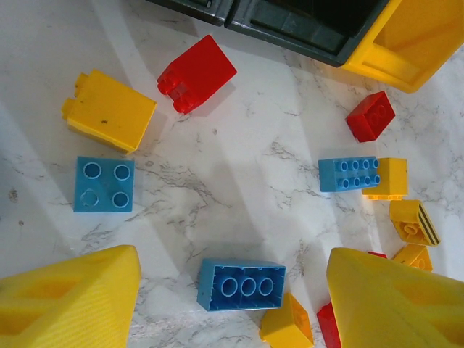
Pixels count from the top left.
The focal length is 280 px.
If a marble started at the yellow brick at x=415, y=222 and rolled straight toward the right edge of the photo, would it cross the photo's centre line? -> no
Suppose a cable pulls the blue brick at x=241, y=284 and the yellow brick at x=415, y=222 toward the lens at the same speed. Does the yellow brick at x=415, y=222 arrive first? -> no
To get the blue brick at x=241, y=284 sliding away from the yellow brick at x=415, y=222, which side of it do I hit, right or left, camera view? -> right
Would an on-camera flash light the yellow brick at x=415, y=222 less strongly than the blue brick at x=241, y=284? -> yes
